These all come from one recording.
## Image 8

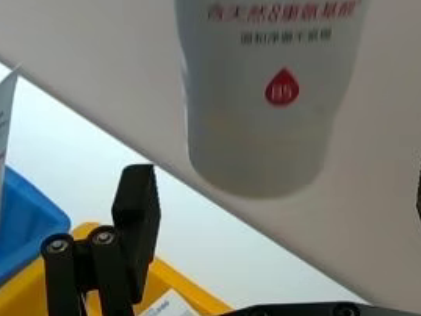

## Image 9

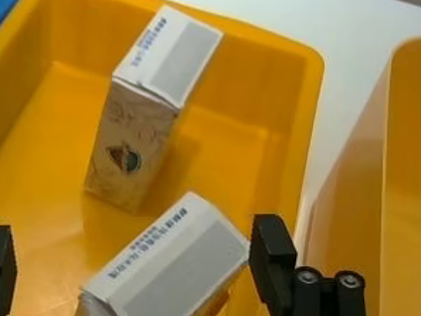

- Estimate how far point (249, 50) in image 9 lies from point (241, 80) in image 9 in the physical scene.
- 2.4 centimetres.
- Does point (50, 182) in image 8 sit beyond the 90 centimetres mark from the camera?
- No.
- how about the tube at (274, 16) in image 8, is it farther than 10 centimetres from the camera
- Yes.
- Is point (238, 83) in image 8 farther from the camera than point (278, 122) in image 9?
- No.
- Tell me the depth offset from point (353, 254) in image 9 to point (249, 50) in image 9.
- 10.2 centimetres.
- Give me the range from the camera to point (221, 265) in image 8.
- 57.2 centimetres.
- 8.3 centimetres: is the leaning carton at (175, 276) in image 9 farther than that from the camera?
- Yes.
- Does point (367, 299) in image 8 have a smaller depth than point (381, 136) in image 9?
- No.
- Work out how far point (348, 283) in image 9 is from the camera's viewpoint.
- 15.7 centimetres.
